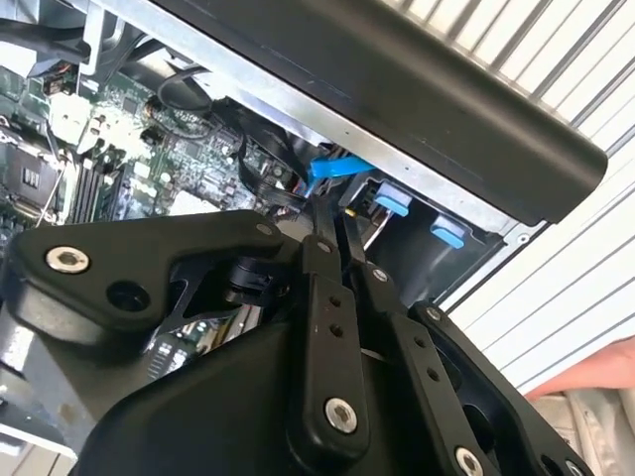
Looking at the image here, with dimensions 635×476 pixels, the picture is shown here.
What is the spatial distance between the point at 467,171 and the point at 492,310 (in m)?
0.301

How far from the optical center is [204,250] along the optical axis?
0.092 m

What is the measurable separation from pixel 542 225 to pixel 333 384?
0.135 m

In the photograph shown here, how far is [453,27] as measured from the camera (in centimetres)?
26.8

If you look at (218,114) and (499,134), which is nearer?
(499,134)

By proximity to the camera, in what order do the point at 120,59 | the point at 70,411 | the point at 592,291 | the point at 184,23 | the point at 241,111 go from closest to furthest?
the point at 70,411, the point at 184,23, the point at 120,59, the point at 241,111, the point at 592,291

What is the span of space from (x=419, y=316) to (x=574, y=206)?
92 millimetres

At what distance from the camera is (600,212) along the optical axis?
1.077 feet

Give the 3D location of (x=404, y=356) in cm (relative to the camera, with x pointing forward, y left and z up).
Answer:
(8.7, -2.0, -2.7)

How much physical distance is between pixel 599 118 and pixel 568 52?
5.8 centimetres

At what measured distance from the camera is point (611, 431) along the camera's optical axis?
0.616m

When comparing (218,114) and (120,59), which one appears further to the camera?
(218,114)

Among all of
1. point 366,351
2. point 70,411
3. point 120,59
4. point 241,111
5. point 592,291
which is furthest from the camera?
point 592,291

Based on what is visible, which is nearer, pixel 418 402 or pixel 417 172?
pixel 418 402

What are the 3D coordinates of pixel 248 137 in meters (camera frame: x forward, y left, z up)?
(0.318, 0.055, 0.080)

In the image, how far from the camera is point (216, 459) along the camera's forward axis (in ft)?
0.189

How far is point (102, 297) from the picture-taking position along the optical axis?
0.219 feet

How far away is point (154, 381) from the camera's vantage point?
66mm

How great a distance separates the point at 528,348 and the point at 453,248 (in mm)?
286

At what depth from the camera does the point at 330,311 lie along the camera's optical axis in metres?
0.089

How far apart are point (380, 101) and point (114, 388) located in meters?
0.124

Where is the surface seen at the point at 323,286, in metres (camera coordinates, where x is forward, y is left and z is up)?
(0.097, -0.002, -0.012)

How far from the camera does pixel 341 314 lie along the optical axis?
0.090m
